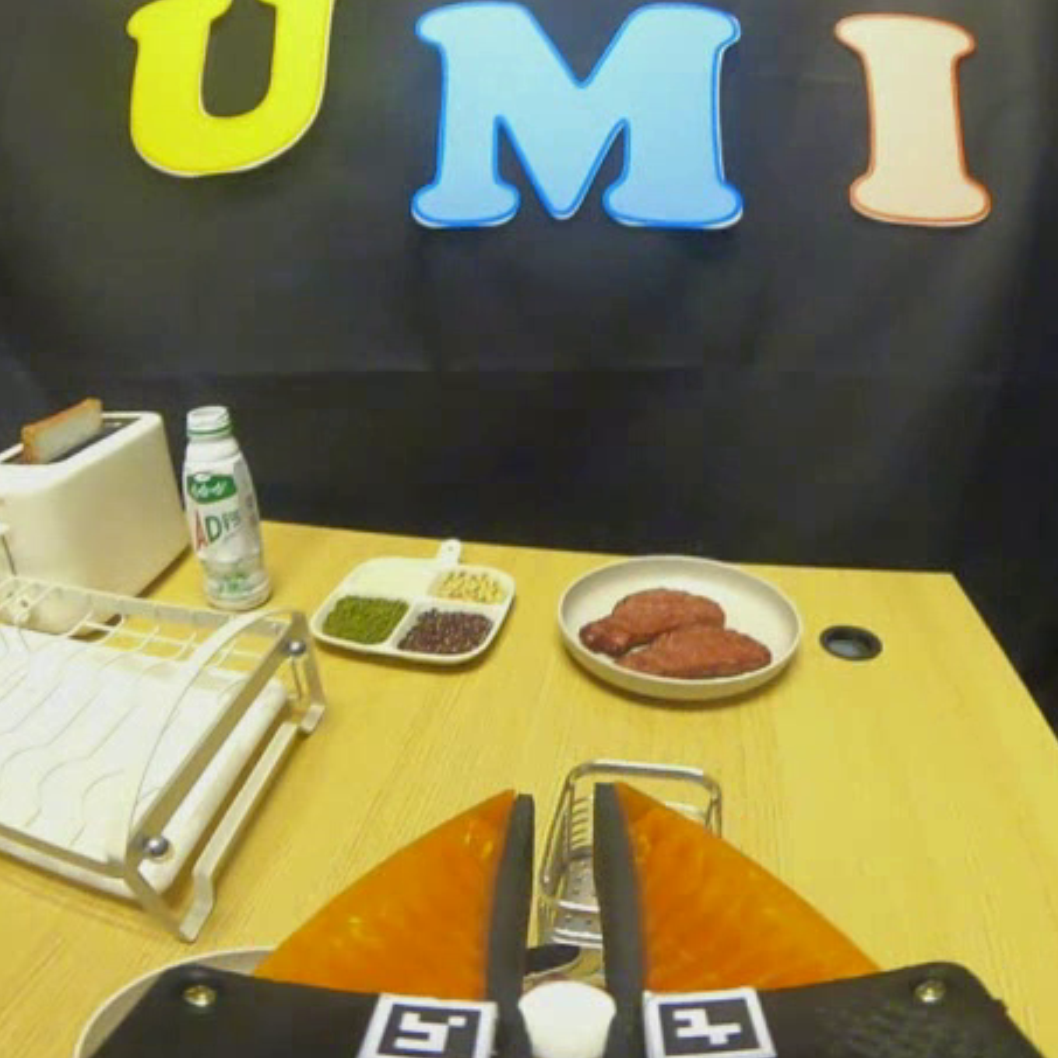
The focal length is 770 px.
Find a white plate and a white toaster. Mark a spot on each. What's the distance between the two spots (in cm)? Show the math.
White plate: pixel (755, 608), depth: about 65.6 cm
White toaster: pixel (80, 526), depth: about 55.0 cm
Offset across the image: about 58.1 cm
Depth offset = 65.6 - 55.0 = 10.6 cm
Total distance = sqrt(offset across the image^2 + depth offset^2) = sqrt(58.1^2 + 10.6^2) = 59.1 cm
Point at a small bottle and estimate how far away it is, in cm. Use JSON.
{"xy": [216, 472], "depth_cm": 59.2}
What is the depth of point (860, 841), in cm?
39.4
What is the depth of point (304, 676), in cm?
54.2
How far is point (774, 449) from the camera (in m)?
0.838
